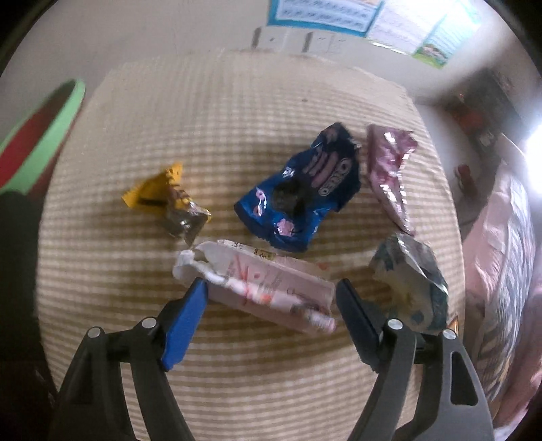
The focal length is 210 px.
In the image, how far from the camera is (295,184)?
0.15m

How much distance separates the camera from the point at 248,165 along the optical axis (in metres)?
0.17

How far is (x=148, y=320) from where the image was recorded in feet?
0.23

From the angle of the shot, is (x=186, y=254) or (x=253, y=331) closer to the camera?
(x=186, y=254)

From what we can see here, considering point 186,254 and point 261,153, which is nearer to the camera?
point 186,254

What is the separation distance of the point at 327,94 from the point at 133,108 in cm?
23.2

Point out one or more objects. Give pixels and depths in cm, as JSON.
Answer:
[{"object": "pink foil wrapper", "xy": [390, 166], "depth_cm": 15.6}, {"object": "pale crumpled bag", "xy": [413, 274], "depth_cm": 11.7}, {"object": "blue Oreo packet", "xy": [304, 193], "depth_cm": 15.3}, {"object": "yellow wrapper", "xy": [159, 193], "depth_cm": 12.1}, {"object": "checked table", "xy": [237, 101], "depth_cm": 18.6}, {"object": "pink carton", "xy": [267, 281], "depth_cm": 11.4}]

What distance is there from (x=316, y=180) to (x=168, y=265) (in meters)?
0.13

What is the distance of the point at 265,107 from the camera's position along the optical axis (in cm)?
19.0

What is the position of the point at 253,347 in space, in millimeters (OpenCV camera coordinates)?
(-13, 86, 134)

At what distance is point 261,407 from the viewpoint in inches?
4.75

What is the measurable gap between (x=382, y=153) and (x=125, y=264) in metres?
0.24

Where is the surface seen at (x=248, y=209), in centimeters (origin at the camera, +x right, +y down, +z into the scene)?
(-1.5, -1.3, 13.8)

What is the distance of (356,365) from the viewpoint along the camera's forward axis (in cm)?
14.1

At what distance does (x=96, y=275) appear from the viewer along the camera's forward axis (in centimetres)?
12.4

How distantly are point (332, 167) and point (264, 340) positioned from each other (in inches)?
5.59

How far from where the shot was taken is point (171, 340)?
6.6cm

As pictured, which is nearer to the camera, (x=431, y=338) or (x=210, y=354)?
(x=431, y=338)
